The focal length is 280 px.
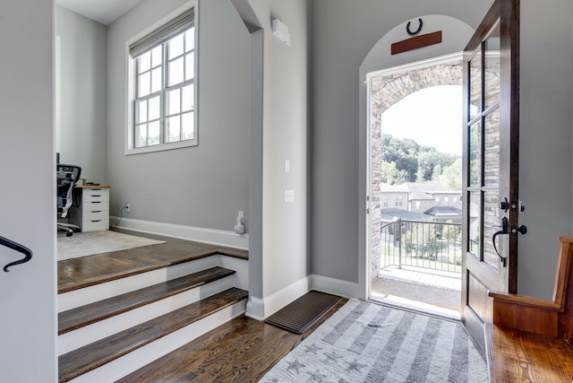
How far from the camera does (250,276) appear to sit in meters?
2.41

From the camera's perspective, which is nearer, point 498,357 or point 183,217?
point 498,357

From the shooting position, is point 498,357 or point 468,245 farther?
point 468,245

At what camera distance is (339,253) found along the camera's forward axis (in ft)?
9.43

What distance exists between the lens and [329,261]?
294cm

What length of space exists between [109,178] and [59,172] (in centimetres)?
118

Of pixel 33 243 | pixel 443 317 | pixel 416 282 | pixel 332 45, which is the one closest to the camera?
pixel 33 243

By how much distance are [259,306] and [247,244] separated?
0.89 m

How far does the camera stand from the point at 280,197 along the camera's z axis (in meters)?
2.56

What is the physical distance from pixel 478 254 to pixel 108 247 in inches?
139

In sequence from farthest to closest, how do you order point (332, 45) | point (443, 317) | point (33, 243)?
point (332, 45) > point (443, 317) > point (33, 243)

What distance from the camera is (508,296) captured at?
1.08 meters

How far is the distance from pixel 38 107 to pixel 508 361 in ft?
6.38

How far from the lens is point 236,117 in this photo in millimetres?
3223

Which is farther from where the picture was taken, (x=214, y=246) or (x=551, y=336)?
(x=214, y=246)

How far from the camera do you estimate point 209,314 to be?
2.15 m

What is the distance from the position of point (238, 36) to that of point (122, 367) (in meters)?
3.22

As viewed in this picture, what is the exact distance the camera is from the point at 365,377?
1.64 meters

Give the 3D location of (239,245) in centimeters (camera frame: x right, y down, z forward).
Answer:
(-53, 61, 320)

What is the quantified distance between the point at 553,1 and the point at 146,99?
15.4ft

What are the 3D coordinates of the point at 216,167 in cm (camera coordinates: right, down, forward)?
(-86, -29, 344)

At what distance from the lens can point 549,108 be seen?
189 centimetres

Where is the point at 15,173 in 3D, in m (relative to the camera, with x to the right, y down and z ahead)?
(-1.07, -0.07, 1.12)
